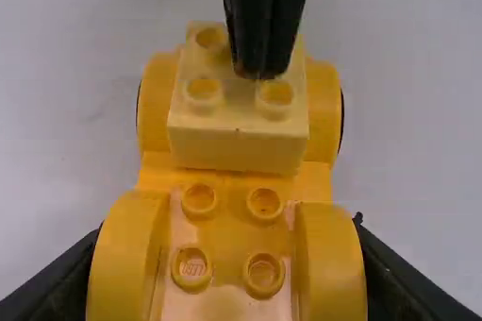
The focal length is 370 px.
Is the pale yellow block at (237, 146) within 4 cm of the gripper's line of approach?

Yes.

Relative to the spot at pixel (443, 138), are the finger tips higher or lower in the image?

Lower.

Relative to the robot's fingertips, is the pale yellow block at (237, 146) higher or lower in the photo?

Higher.

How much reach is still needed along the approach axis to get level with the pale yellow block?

0.6 cm.

